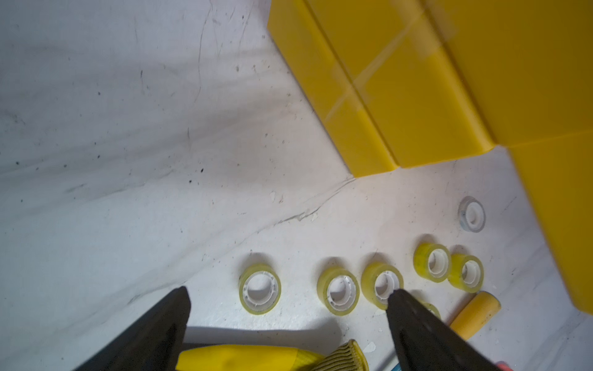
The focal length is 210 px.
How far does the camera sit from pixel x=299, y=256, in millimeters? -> 240 mm
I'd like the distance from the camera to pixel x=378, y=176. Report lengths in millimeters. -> 282 mm
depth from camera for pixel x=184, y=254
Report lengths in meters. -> 0.208 m
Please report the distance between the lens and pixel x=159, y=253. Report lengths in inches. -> 7.9 in
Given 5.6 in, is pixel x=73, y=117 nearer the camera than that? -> no
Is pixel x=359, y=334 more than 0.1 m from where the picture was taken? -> yes
